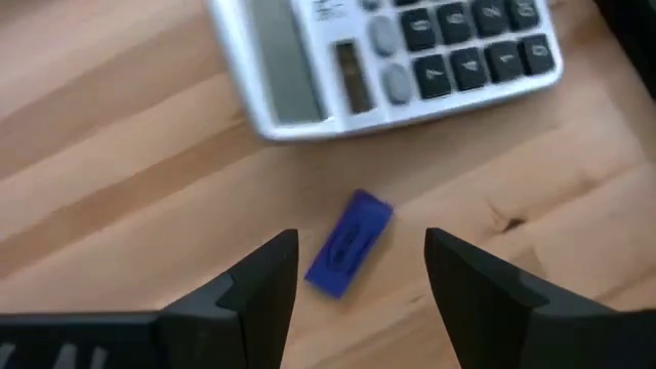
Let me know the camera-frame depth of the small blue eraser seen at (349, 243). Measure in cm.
roughly 15.4 cm
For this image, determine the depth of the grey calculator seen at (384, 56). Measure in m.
roughly 0.136 m
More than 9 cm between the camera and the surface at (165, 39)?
yes
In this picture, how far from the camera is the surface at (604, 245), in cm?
roughly 15.4 cm
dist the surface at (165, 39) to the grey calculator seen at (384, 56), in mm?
roughly 116 mm
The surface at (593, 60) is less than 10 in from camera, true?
yes
